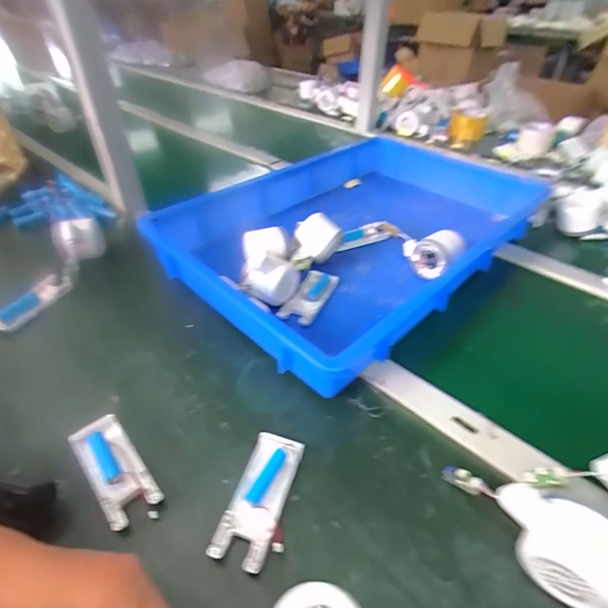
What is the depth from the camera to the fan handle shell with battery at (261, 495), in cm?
31.9
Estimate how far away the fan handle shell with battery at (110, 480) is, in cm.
33.8
